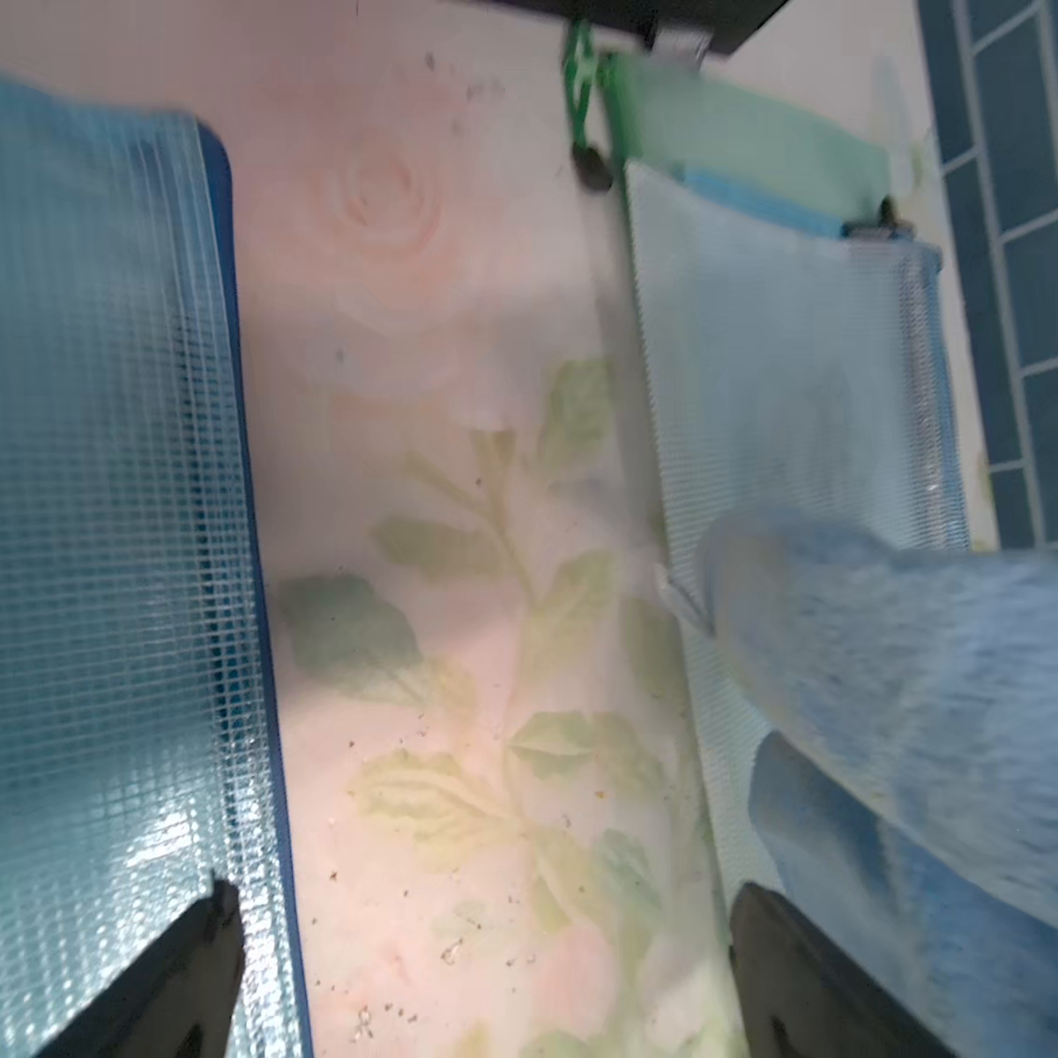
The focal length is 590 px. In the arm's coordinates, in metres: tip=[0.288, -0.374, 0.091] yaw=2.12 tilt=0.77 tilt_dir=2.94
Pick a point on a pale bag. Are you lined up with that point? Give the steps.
Pale bag: at (775, 366)
Where the gripper would land if it went straight down: (323, 782)
Gap right in the image ≈ 0.203 m
Gap up in the image ≈ 0.146 m
Image right, in the arm's axes = (cos(yaw), sin(yaw)) = (cos(2.12), sin(2.12)) = (-0.522, 0.853)
Image up, in the arm's axes = (-sin(yaw), cos(yaw)) = (-0.853, -0.522)
Move = gap right · image right + gap up · image up = 0.203 · (-0.522, 0.853) + 0.146 · (-0.853, -0.522) = (-0.231, 0.097) m
New position = tip + move = (0.288, -0.374) + (-0.231, 0.097) = (0.057, -0.277) m
Length of the move = √((-0.231)² + 0.097²) = 0.251 m
Lined up (within 0.02 m)? 0.251 ≥ 0.02, so no
